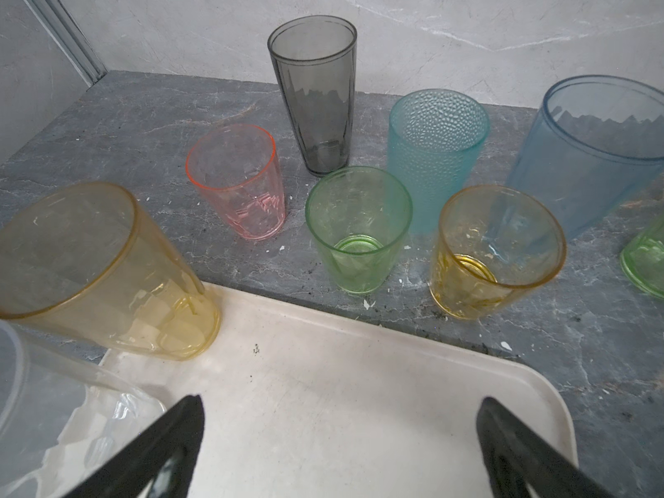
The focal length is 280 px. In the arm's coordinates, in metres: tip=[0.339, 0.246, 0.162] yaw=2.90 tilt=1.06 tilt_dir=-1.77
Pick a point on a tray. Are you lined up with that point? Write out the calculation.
Tray: pixel (341, 403)
Spot straight below the gripper: (355, 433)
Offset right in the image ≈ -0.012 m
Offset up in the image ≈ 0.019 m
Image right, in the arm's axes = (cos(yaw), sin(yaw)) = (cos(2.90), sin(2.90)) = (-0.971, 0.239)
Image up, in the arm's axes = (-sin(yaw), cos(yaw)) = (-0.239, -0.971)
Move = offset right × image right + offset up × image up = -0.012 × (-0.971, 0.239) + 0.019 × (-0.239, -0.971) = (0.007, -0.021) m
Target = tip + move = (0.339, 0.246) + (0.007, -0.021) = (0.346, 0.225) m
Distance to move = √(0.007² + (-0.021)²) = 0.022 m
Lined up (within 0.02 m)? 0.022 ≥ 0.02, so no
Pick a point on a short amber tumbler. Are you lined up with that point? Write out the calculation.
Short amber tumbler: pixel (62, 255)
Spot straight below the gripper: (355, 433)
Offset right in the image ≈ -0.182 m
Offset up in the image ≈ 0.083 m
Image right, in the arm's axes = (cos(yaw), sin(yaw)) = (cos(2.90), sin(2.90)) = (-0.971, 0.239)
Image up, in the arm's axes = (-sin(yaw), cos(yaw)) = (-0.239, -0.971)
Move = offset right × image right + offset up × image up = -0.182 × (-0.971, 0.239) + 0.083 × (-0.239, -0.971) = (0.157, -0.124) m
Target = tip + move = (0.339, 0.246) + (0.157, -0.124) = (0.496, 0.122) m
Distance to move = √(0.157² + (-0.124)²) = 0.200 m
Lined up (within 0.02 m)? 0.200 ≥ 0.02, so no
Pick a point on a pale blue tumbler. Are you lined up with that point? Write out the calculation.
Pale blue tumbler: pixel (593, 149)
Spot straight below the gripper: (355, 433)
Offset right in the image ≈ 0.145 m
Offset up in the image ≈ 0.127 m
Image right, in the arm's axes = (cos(yaw), sin(yaw)) = (cos(2.90), sin(2.90)) = (-0.971, 0.239)
Image up, in the arm's axes = (-sin(yaw), cos(yaw)) = (-0.239, -0.971)
Move = offset right × image right + offset up × image up = 0.145 × (-0.971, 0.239) + 0.127 × (-0.239, -0.971) = (-0.171, -0.089) m
Target = tip + move = (0.339, 0.246) + (-0.171, -0.089) = (0.168, 0.157) m
Distance to move = √((-0.171)² + (-0.089)²) = 0.193 m
Lined up (within 0.02 m)? 0.193 ≥ 0.02, so no
